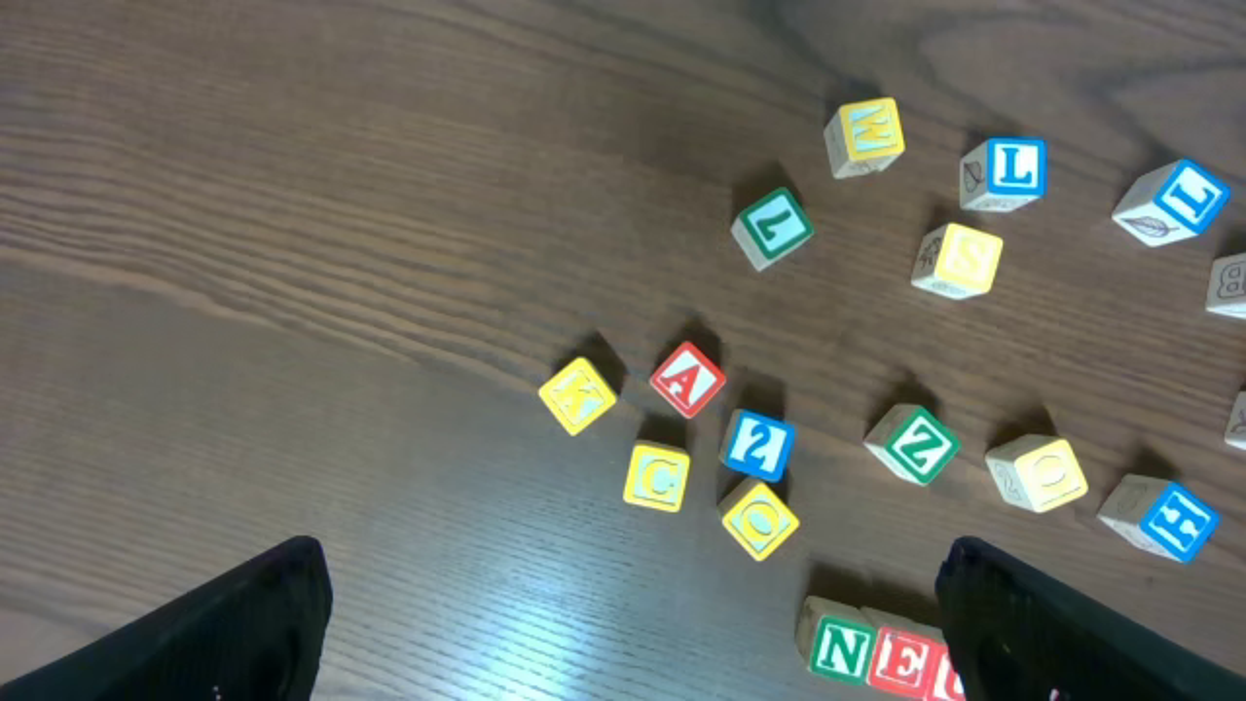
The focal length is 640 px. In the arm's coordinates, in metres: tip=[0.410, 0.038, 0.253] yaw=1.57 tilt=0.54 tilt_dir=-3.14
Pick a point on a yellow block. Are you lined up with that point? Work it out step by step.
Yellow block: pixel (659, 468)
Where the gripper would land: (627, 451)
Offset right in the image ~ 0.016 m
Offset up in the image ~ -0.006 m
Image right, in the arm's axes = (cos(yaw), sin(yaw)) = (cos(1.57), sin(1.57)) = (0.001, 1.000)
Image up, in the arm's axes = (-sin(yaw), cos(yaw)) = (-1.000, 0.001)
Move = offset right * image right + offset up * image up = 0.016 * (0.001, 1.000) + (-0.006) * (-1.000, 0.001) = (0.006, 0.016) m
New position = tip + move = (0.410, 0.038) + (0.006, 0.016) = (0.416, 0.054) m
Distance to move = sqrt(0.006**2 + 0.016**2) = 0.017 m
Lined up (within 0.02 m)? 0.017 < 0.02, so yes
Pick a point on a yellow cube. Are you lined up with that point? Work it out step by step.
Yellow cube: pixel (577, 396)
Where the gripper would land: (627, 451)
Offset right in the image ~ -0.026 m
Offset up in the image ~ 0.030 m
Image right, in the arm's axes = (cos(yaw), sin(yaw)) = (cos(1.57), sin(1.57)) = (0.001, 1.000)
Image up, in the arm's axes = (-sin(yaw), cos(yaw)) = (-1.000, 0.001)
Move = offset right * image right + offset up * image up = -0.026 * (0.001, 1.000) + 0.030 * (-1.000, 0.001) = (-0.030, -0.026) m
New position = tip + move = (0.410, 0.038) + (-0.030, -0.026) = (0.380, 0.012) m
Distance to move = sqrt((-0.030)**2 + (-0.026)**2) = 0.040 m
Lined up (within 0.02 m)? 0.040 >= 0.02, so no
